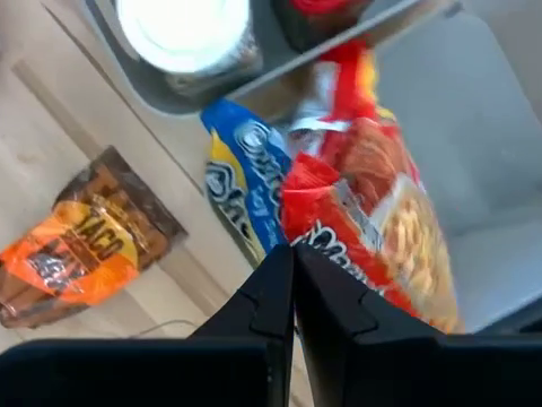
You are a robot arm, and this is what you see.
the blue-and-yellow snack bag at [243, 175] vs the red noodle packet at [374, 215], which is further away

The blue-and-yellow snack bag is farther.

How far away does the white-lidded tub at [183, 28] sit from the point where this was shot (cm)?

The camera is 12.1 centimeters from the white-lidded tub at [183, 28].

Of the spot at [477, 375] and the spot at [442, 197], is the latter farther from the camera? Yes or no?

yes

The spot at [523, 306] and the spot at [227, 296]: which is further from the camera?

The spot at [227, 296] sits farther back.

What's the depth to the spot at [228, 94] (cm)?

Roughly 16.5 centimeters.

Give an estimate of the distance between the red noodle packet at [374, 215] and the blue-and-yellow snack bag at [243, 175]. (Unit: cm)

Best guess: 5.3 centimeters.

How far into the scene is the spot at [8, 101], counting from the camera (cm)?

Somewhere near 23.3 centimeters.

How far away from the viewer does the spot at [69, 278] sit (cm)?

Somewhere near 23.2 centimeters.

